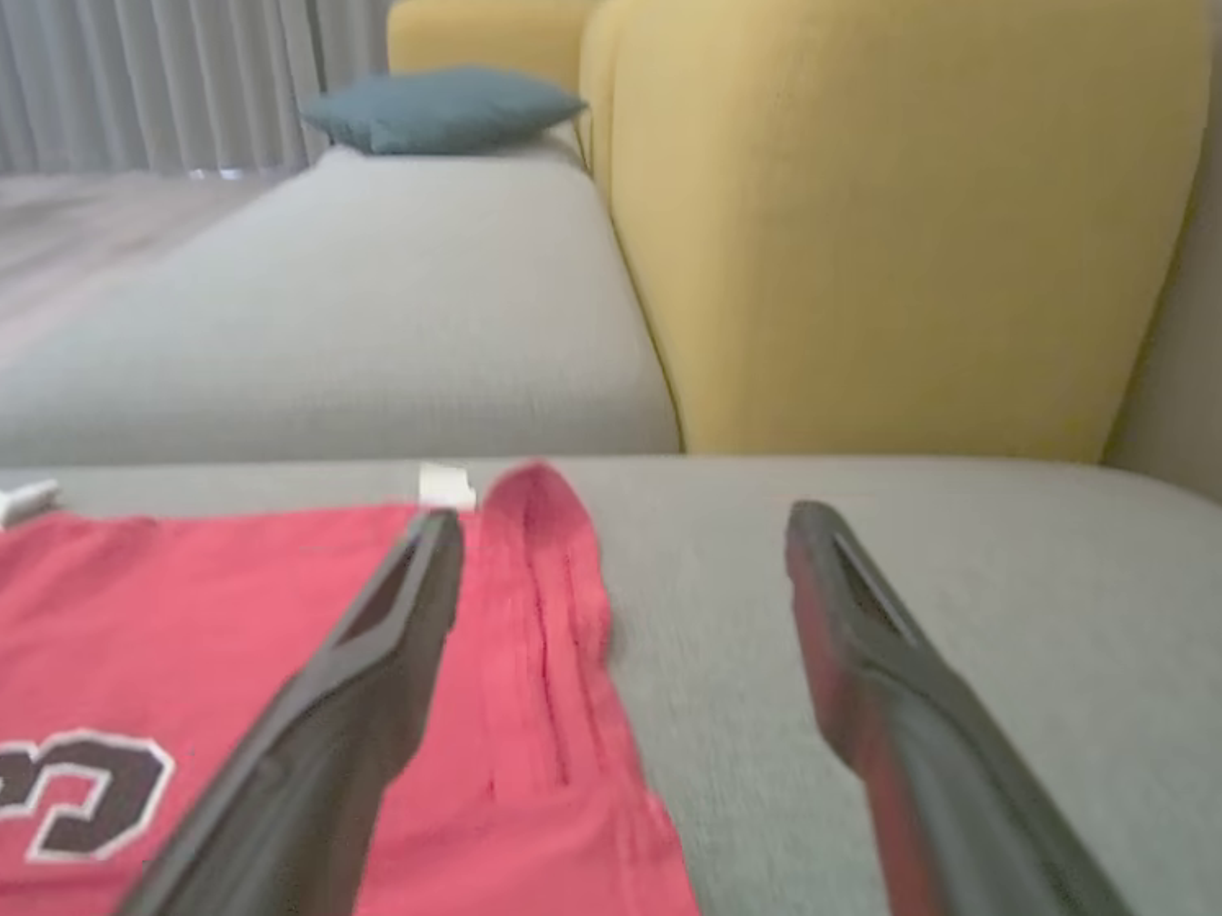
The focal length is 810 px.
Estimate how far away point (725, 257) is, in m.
0.551
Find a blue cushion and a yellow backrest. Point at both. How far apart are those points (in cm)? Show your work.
Blue cushion: pixel (457, 110), depth ≈ 158.2 cm
Yellow backrest: pixel (900, 146), depth ≈ 47.9 cm
Difference in the image plane ≈ 70.1 cm
Depth difference = 158.2 − 47.9 = 110.3 cm
Straight-line distance = √(difference in the image plane² + depth difference²) = √(70.1² + 110.3²) = 130.7 cm
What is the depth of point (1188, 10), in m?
0.466
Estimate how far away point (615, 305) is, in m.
0.804
